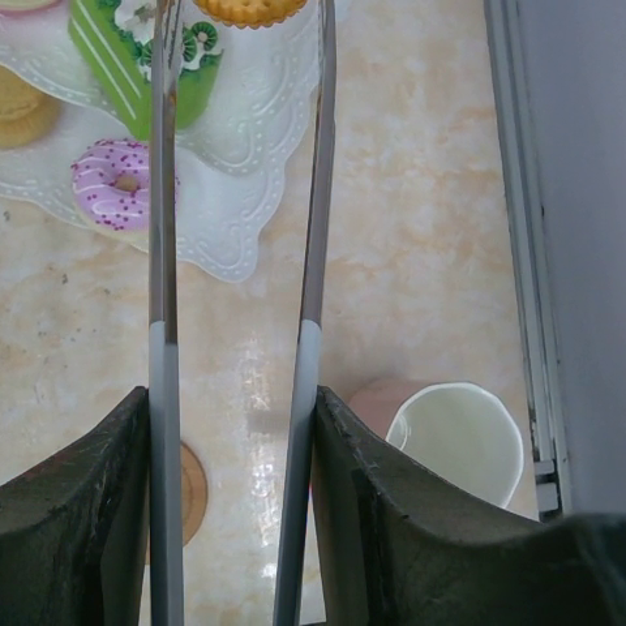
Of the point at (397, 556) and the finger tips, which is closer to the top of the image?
The finger tips are nearer the top of the image than the point at (397, 556).
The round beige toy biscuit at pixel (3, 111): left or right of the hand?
Going by the photo, left.
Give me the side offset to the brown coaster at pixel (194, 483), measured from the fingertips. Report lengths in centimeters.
3.4 centimeters to the left.
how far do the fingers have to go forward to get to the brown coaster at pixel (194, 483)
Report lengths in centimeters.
Around 8.2 centimeters forward.
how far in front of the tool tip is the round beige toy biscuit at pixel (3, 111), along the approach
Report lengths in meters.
0.238 meters more.
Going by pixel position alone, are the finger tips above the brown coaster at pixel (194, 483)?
Yes.
